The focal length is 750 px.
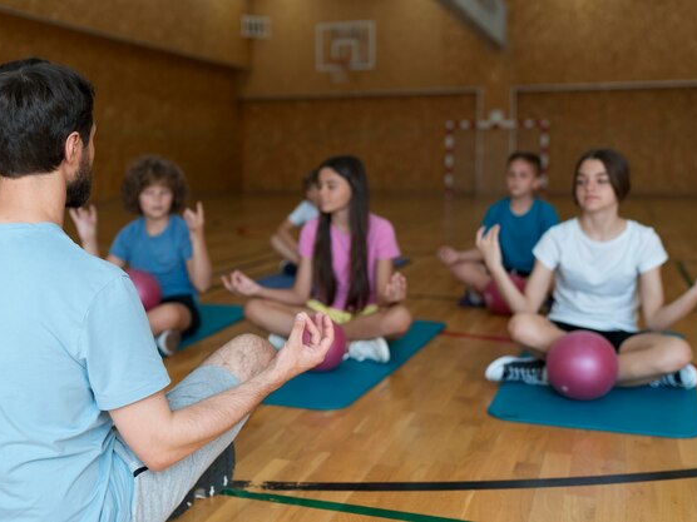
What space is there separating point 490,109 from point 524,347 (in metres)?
10.7

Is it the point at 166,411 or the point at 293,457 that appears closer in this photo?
the point at 166,411

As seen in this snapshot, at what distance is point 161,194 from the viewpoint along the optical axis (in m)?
3.42

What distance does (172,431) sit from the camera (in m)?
1.18

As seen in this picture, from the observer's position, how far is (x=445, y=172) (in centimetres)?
1373

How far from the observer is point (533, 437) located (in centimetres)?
231

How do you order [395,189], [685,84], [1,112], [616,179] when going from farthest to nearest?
[395,189] → [685,84] → [616,179] → [1,112]

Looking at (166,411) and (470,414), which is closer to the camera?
(166,411)

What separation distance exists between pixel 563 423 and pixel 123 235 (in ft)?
7.28

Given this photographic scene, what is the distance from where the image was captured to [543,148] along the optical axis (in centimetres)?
1298

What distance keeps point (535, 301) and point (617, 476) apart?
0.96 meters

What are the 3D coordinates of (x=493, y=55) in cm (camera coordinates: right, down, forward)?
(245, -348, 1269)

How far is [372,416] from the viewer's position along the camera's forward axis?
8.28 ft

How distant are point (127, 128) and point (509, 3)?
6520mm

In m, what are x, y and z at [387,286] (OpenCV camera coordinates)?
(0.15, 0.10, 2.93)

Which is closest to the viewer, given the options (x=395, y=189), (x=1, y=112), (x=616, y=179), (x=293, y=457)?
(x=1, y=112)

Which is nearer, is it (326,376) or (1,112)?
(1,112)

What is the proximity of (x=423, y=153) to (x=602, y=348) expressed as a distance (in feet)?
37.8

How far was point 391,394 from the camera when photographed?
2750 mm

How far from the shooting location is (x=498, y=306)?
407cm

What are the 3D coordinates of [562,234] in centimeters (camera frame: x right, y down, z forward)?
(82, -10, 288)

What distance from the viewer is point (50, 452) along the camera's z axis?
1.14m

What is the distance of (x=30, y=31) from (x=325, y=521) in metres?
9.22
